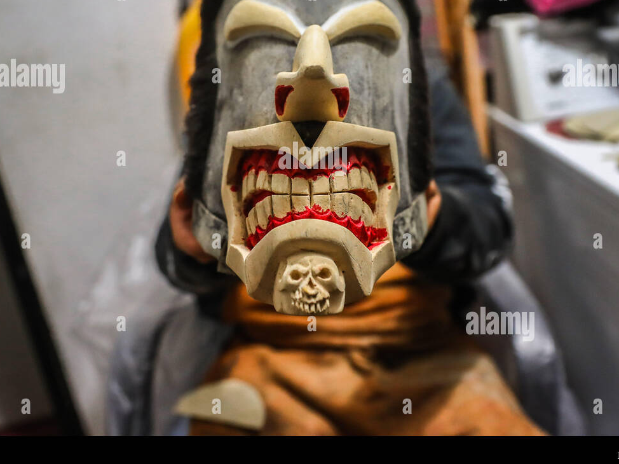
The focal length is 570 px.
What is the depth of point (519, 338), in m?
0.861
